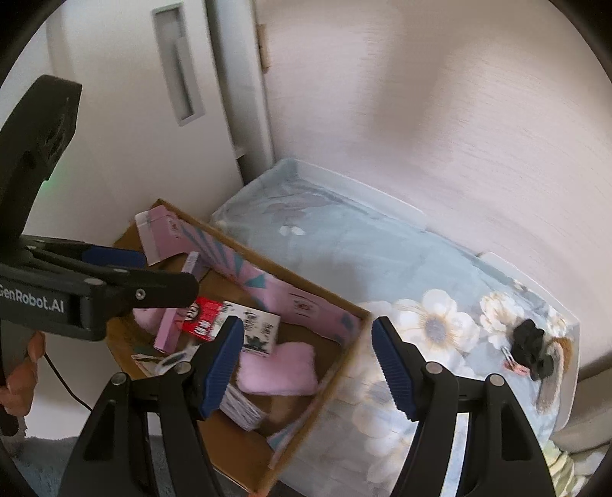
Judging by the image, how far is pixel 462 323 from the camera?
0.856ft

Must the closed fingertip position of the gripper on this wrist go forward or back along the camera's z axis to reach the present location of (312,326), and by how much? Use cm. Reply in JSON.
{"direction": "forward", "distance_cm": 11.3}

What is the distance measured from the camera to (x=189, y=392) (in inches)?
2.49

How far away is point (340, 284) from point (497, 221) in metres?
0.24

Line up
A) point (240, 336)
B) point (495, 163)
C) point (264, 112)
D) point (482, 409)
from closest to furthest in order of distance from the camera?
1. point (482, 409)
2. point (240, 336)
3. point (495, 163)
4. point (264, 112)

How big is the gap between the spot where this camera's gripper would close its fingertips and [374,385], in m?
0.16

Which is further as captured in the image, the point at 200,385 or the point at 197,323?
the point at 197,323

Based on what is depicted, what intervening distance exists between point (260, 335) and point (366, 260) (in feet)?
0.60

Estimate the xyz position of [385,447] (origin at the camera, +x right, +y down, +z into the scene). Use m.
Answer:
(0.086, 0.207, 0.185)

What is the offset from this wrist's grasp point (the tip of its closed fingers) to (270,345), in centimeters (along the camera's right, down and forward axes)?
(-3.6, 4.7, 8.5)

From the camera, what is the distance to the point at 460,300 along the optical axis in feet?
0.92

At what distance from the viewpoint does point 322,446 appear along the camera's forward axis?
193 mm

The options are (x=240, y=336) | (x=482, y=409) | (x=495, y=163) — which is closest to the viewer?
(x=482, y=409)

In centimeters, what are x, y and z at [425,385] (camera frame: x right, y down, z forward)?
(4.1, 4.5, 6.6)

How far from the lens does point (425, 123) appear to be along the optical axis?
23.3cm

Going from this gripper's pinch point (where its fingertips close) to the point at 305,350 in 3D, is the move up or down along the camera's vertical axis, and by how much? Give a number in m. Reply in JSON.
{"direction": "down", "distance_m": 0.053}

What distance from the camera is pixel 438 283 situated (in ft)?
0.98

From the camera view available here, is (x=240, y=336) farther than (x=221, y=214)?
No

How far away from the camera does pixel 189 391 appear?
6.4cm

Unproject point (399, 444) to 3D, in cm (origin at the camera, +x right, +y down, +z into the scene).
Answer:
(10.2, 20.7, 18.5)

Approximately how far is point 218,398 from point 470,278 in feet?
1.21

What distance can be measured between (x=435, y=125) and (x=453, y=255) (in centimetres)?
20.1

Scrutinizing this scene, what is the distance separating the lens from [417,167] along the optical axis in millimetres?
290

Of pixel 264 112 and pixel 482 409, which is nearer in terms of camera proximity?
pixel 482 409

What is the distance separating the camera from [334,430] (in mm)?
203

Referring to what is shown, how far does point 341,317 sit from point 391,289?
0.13m

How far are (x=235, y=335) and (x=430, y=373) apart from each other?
0.08 m
